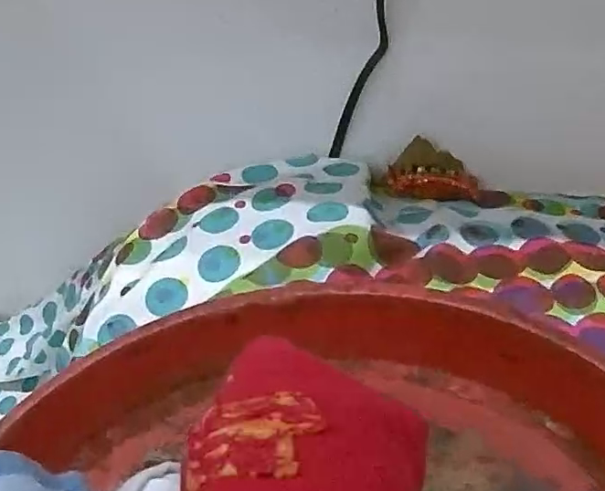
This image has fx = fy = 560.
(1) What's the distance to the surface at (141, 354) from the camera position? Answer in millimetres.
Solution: Maybe 249 millimetres.
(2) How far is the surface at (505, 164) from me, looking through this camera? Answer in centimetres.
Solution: About 38.0 centimetres.
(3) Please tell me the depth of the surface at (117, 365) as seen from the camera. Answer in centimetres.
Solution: Looks like 24.5 centimetres.
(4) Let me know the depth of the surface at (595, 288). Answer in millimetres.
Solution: 282 millimetres or so.
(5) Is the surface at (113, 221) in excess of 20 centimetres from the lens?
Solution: Yes
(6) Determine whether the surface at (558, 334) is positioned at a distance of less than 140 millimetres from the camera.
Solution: No
